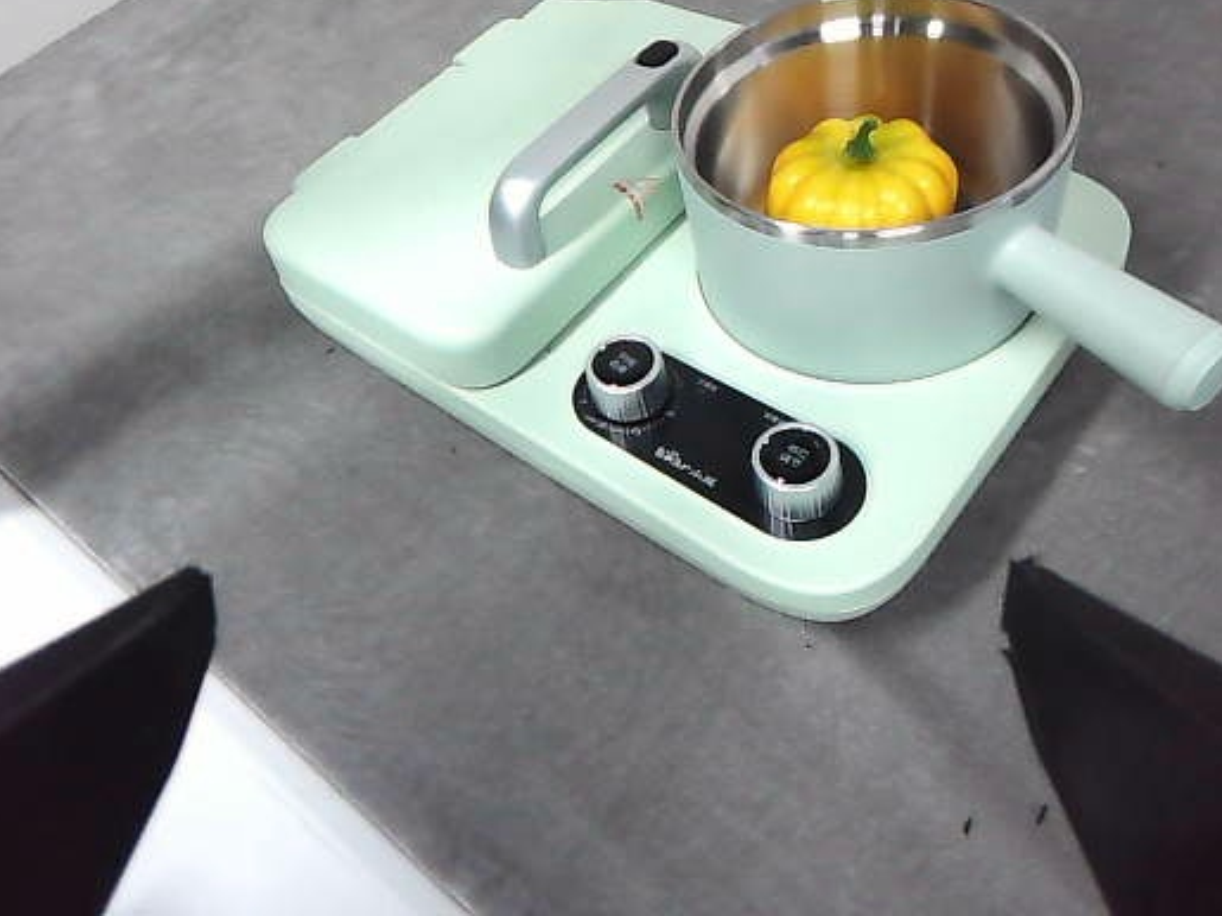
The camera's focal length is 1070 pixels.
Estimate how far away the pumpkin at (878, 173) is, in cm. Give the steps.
Real size ~ 7.8 cm
Endpoints: (769, 173), (957, 173)
Apparent size = 957 - 769 = 188 px
Depth = focal length * real size / apparent size = 1070 * 7.8 / 188 = 44.4 cm
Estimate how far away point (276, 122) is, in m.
0.748
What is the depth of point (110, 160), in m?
0.752
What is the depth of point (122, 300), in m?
0.649
